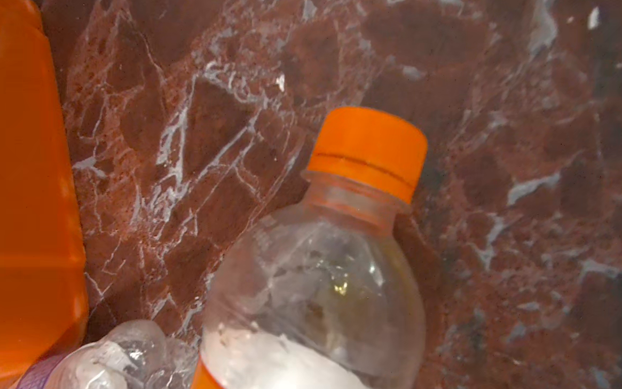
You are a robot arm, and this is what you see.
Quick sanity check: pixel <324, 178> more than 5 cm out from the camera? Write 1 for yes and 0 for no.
1
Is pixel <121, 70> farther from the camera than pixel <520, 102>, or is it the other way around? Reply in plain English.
I think pixel <121, 70>.
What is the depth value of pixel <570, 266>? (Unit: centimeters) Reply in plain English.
About 11.5 cm.
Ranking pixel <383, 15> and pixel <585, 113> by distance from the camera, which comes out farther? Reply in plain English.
The farther one is pixel <383, 15>.
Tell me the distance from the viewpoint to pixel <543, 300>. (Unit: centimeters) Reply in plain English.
Close to 11.5 cm.
